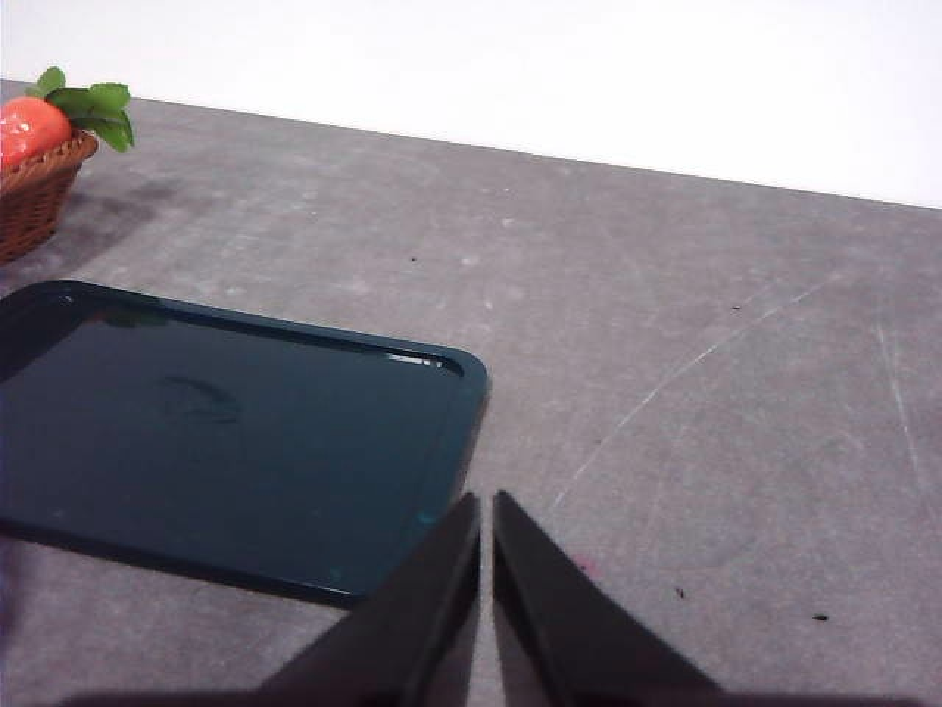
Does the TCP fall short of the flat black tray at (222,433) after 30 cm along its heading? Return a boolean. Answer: False
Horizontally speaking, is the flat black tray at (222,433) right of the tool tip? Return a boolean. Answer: False
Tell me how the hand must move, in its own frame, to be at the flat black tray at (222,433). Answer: 11.8 cm left, 7.1 cm down, 16.2 cm forward
